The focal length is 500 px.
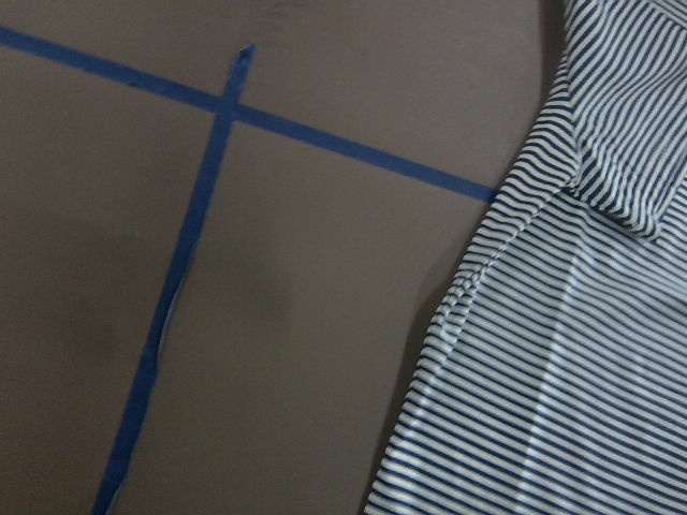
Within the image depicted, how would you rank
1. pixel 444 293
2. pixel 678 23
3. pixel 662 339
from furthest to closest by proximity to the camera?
pixel 678 23 > pixel 662 339 > pixel 444 293

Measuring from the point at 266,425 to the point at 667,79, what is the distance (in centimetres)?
34.2

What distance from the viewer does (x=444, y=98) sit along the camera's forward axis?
0.980 ft

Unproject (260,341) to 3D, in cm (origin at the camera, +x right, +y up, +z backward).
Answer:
(-4.2, -4.1, -25.3)

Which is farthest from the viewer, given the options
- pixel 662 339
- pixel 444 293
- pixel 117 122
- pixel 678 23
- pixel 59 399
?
pixel 678 23

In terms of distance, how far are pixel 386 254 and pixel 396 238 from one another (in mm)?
11

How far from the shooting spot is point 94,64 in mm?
254

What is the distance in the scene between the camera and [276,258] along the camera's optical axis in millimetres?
261

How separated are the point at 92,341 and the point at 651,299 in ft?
1.045

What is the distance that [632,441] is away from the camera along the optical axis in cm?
29.3

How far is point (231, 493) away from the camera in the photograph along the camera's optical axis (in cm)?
23.9

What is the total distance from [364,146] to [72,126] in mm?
150

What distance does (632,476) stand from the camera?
0.289m

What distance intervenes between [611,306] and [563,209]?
0.065 m

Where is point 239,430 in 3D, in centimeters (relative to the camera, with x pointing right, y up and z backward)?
(-5.1, -8.3, -24.4)

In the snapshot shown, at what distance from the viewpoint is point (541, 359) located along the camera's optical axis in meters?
0.285

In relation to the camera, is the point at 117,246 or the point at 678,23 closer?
the point at 117,246

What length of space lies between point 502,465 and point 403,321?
95mm

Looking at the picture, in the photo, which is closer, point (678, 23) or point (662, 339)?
point (662, 339)

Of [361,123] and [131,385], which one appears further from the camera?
[361,123]

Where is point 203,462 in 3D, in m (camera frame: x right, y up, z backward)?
(-0.067, -0.097, -0.238)

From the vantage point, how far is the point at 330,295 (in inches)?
10.43

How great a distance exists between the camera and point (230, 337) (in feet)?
0.821
